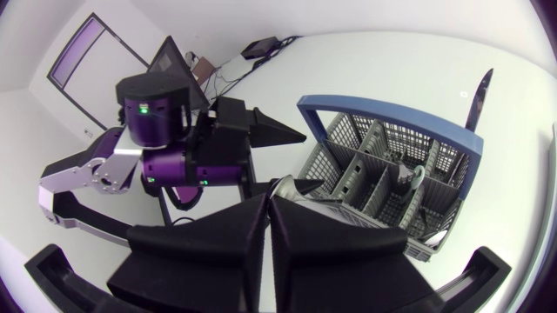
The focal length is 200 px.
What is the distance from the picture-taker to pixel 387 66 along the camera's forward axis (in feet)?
1.472

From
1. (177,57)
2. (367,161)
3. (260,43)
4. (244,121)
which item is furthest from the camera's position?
(260,43)

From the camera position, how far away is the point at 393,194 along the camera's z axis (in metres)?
0.278

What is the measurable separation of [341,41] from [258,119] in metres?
0.620

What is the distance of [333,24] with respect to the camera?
688mm

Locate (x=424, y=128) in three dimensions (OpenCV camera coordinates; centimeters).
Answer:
(11.7, -1.4, 11.7)

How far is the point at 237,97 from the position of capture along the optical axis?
0.868m

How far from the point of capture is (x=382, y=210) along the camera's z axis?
27.4 centimetres

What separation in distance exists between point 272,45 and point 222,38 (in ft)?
2.204

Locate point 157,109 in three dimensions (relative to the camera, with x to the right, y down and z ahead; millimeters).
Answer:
(-93, -31, 142)

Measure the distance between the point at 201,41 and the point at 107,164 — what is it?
187.0cm

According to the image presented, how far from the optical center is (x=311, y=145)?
1.526 feet

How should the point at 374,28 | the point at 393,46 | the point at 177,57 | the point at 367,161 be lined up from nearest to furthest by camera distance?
the point at 367,161 → the point at 393,46 → the point at 374,28 → the point at 177,57

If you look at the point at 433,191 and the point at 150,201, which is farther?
the point at 150,201

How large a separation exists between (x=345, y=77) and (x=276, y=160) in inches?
12.31

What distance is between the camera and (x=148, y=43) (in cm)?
190.7

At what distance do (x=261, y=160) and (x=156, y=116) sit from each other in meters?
0.404

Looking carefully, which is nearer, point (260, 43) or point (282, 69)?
point (282, 69)

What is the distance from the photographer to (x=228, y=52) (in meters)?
1.541

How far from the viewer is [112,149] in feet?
0.495

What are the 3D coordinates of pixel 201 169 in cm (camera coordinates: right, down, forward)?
(-6.8, 2.3, 18.6)

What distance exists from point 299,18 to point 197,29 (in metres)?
1.122

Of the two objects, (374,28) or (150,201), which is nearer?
(374,28)
